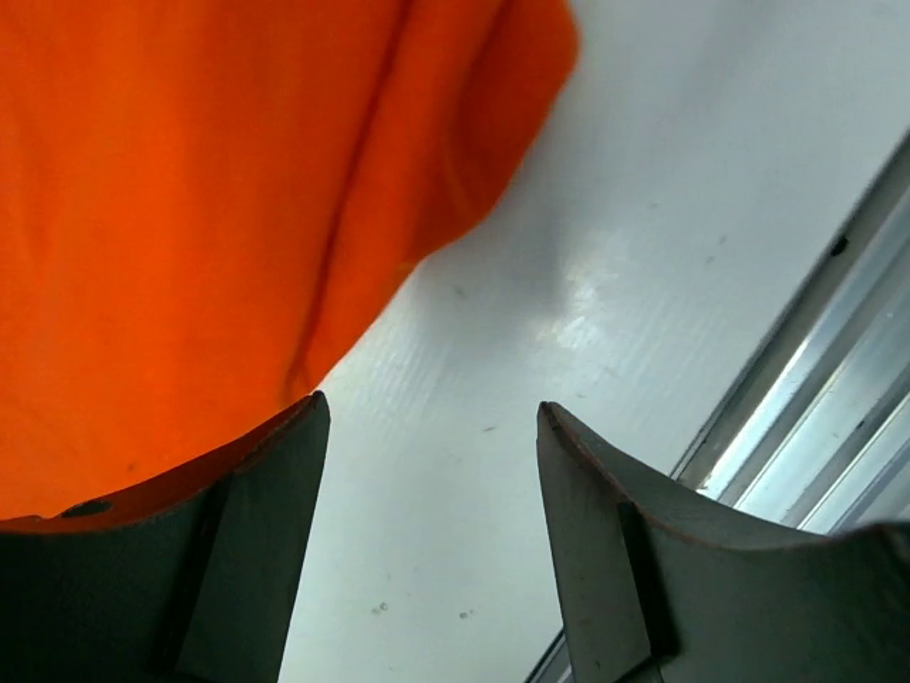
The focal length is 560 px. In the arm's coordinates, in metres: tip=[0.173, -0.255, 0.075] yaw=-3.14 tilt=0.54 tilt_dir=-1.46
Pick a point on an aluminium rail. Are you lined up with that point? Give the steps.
Aluminium rail: at (825, 399)
Where the gripper would land: (450, 332)
Error right in the image ≈ 0.143 m
Error up in the image ≈ -0.021 m
Image right, in the arm's axes = (cos(yaw), sin(yaw)) = (cos(-3.14), sin(-3.14)) = (-1.000, -0.002)
Image up, in the arm's axes = (-sin(yaw), cos(yaw)) = (0.002, -1.000)
Move = error right * image right + error up * image up = 0.143 * (-1.000, -0.002) + (-0.021) * (0.002, -1.000) = (-0.143, 0.021) m
Goal = tip + move = (0.173, -0.255) + (-0.143, 0.021) = (0.030, -0.234) m
Length of the move = sqrt((-0.143)^2 + 0.021^2) = 0.145 m
Lined up (within 0.02 m)? 0.145 >= 0.02, so no
